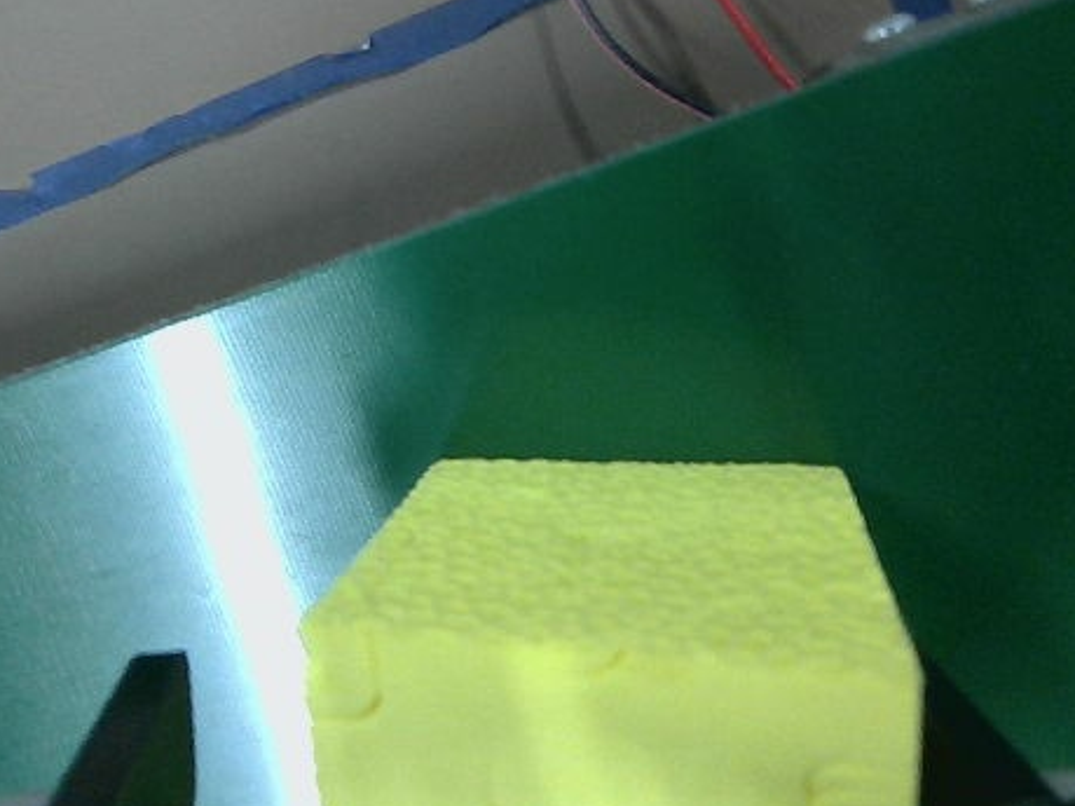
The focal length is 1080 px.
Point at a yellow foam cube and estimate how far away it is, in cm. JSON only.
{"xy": [563, 650], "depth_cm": 11.0}
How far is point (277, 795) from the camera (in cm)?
18.2
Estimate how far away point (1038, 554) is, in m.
0.151
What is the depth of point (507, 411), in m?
0.166
